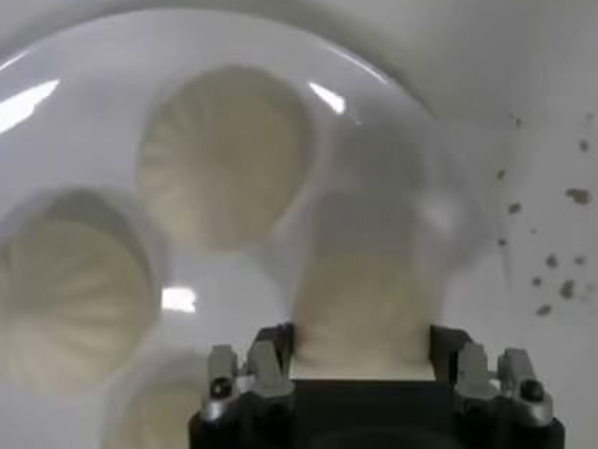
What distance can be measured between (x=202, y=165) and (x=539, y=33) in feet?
0.700

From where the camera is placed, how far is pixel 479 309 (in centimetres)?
27.1

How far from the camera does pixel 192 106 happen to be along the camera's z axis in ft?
0.775

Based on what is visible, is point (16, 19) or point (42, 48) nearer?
point (42, 48)

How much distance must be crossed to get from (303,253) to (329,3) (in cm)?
14.1

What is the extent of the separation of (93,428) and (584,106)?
342mm

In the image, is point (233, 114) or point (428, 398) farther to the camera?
point (233, 114)

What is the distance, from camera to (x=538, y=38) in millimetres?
271

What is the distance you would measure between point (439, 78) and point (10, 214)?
0.796 feet

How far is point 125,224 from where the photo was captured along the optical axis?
0.257 meters

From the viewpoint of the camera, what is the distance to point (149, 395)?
264 millimetres

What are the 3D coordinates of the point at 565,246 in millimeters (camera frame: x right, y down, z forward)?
(167, 13, 280)

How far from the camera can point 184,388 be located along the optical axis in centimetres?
27.1

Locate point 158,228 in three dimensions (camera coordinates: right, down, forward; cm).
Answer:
(-7.5, 0.2, 25.9)

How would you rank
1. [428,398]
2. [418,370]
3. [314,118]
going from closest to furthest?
[428,398] → [418,370] → [314,118]

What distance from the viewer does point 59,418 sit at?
0.263 m

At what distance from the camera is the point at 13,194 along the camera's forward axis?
0.810ft

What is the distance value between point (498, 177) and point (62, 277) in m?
0.243

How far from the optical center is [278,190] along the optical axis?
9.65 inches

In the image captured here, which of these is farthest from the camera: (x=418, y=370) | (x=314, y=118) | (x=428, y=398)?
(x=314, y=118)

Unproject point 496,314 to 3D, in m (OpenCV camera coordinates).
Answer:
(0.119, 0.054, 0.273)

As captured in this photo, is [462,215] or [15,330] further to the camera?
[462,215]
